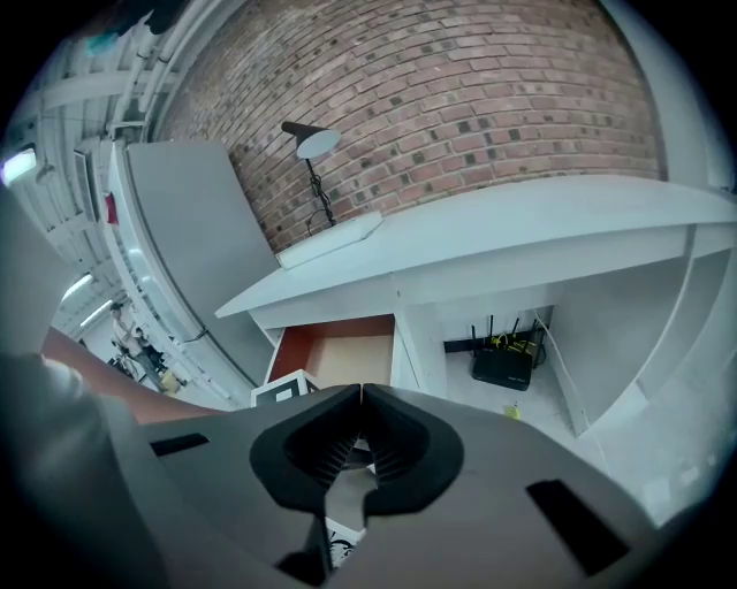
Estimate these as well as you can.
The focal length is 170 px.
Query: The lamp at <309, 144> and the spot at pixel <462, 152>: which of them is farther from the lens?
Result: Looks like the spot at pixel <462, 152>.
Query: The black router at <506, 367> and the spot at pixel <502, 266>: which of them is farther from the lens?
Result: Looks like the black router at <506, 367>.
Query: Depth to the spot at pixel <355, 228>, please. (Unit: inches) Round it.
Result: Close to 10in.
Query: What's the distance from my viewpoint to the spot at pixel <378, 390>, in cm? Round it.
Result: Maybe 10cm.
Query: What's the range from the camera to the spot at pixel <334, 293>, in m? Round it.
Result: It's roughly 0.22m from the lens.
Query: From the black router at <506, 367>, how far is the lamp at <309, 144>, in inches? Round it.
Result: Around 42in, point to point.
